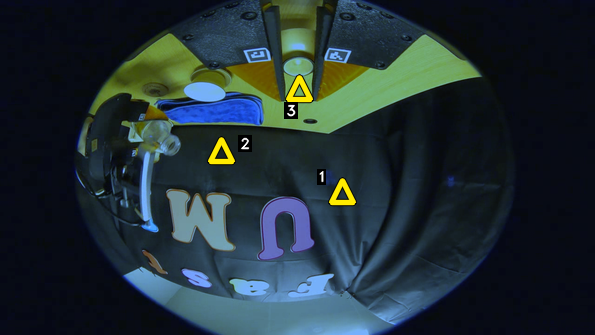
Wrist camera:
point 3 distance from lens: 11.8 in
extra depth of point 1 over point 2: 4.1 in
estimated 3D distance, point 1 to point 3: 22.1 in
